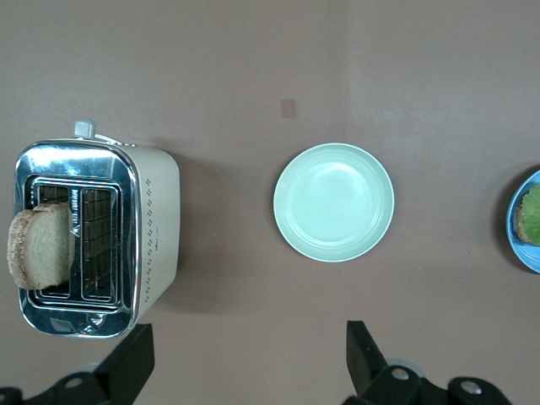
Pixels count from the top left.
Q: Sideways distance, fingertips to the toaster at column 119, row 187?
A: 17.2 centimetres left
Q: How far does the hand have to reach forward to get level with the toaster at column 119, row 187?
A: 22.8 centimetres
